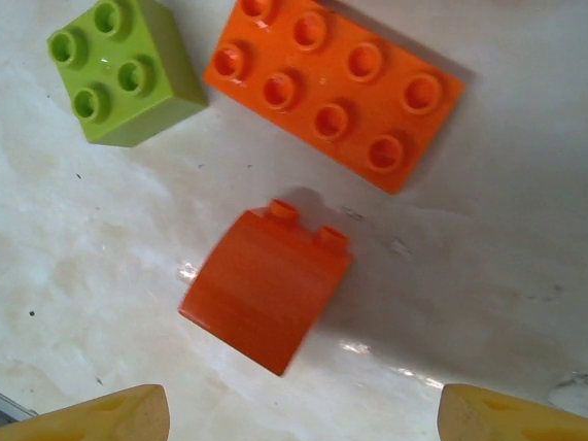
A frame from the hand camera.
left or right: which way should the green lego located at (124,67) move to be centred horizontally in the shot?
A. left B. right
B

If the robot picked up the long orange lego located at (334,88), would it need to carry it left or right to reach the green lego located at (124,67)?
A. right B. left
B

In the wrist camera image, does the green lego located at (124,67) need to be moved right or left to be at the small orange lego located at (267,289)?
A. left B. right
B

